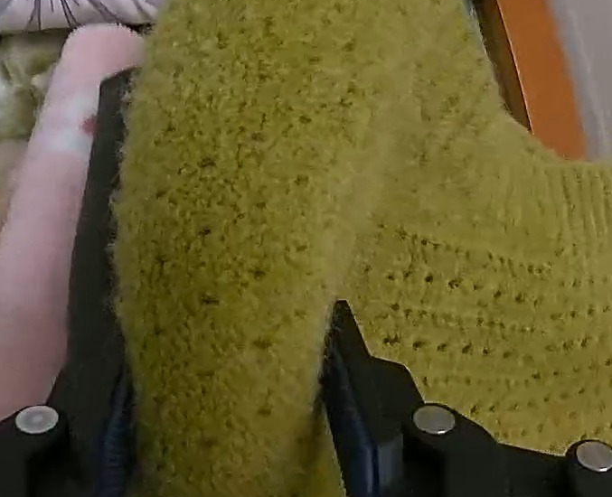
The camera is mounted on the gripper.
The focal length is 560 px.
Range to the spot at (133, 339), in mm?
89 millimeters
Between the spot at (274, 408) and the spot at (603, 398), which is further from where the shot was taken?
The spot at (603, 398)
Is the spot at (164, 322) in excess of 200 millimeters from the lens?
No
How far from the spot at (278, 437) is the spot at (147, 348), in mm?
27 millimeters
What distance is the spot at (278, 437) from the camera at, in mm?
90 millimeters
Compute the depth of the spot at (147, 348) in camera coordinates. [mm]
88 millimeters
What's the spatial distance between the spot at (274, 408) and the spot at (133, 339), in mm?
26 millimeters
